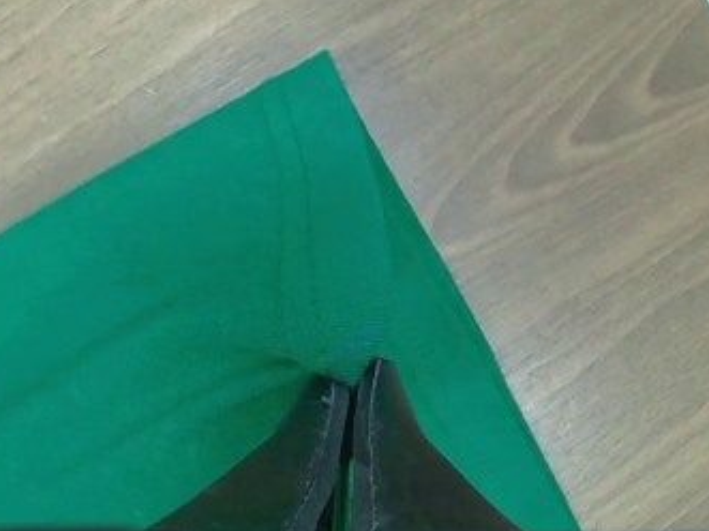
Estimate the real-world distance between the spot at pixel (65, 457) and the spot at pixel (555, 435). 13.7 cm.
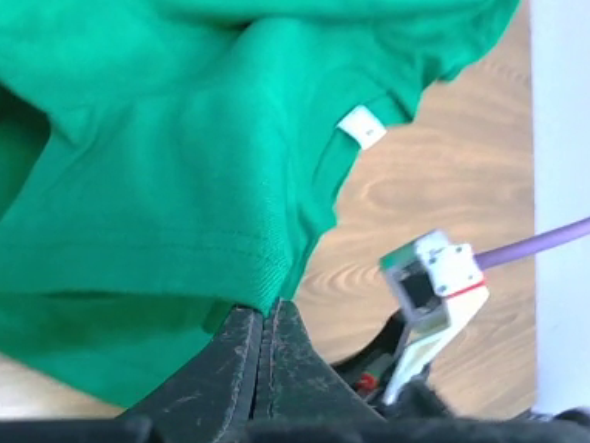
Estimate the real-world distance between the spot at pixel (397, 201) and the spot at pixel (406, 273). 26.2 cm.
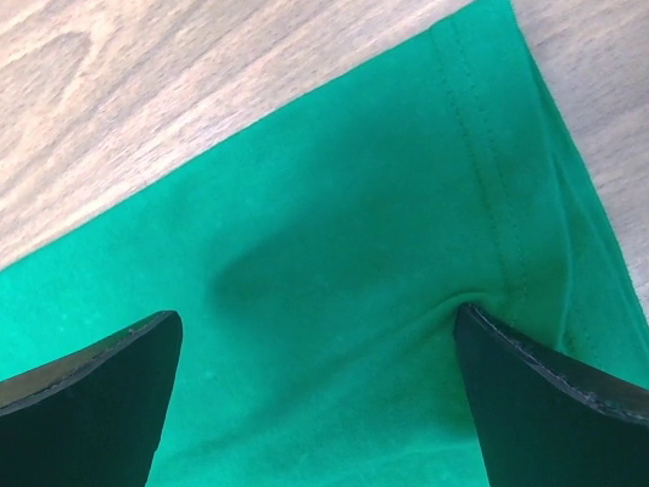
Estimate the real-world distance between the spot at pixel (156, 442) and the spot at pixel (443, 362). 8.7 cm.
